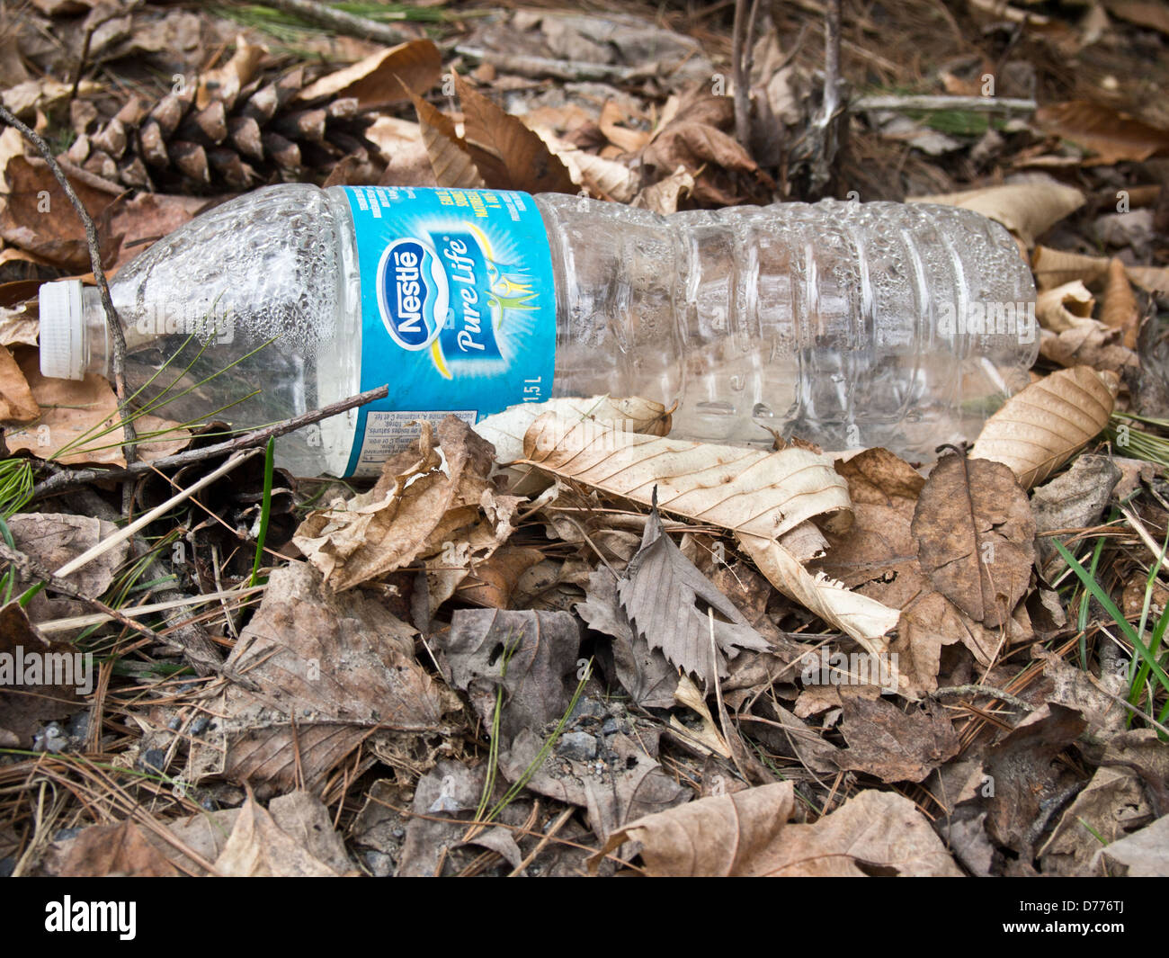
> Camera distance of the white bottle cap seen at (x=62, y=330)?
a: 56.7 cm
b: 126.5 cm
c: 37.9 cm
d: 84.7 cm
c: 37.9 cm
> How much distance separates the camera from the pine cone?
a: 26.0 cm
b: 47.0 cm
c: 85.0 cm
b: 47.0 cm
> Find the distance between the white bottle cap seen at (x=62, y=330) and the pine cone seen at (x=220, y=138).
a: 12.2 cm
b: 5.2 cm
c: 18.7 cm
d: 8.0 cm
a: 12.2 cm
